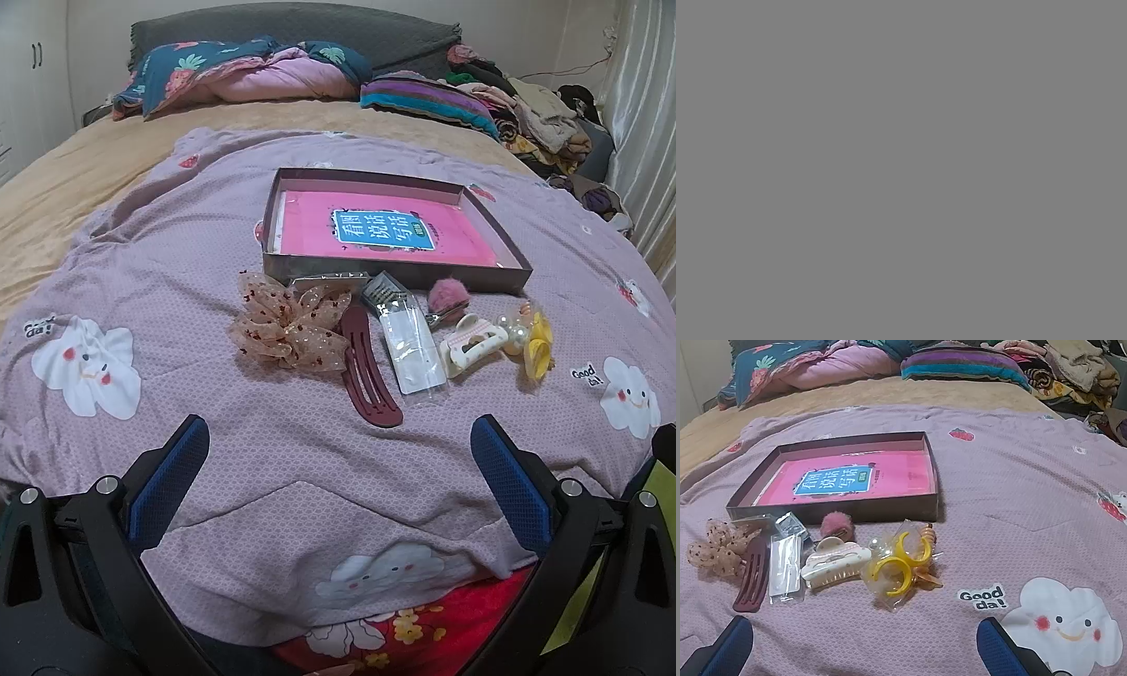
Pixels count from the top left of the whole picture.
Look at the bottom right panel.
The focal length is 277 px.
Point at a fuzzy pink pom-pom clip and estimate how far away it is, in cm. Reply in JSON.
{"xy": [837, 522], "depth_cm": 31.9}
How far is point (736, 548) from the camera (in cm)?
32.6
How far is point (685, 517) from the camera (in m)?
0.44
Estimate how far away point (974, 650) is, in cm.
21.1
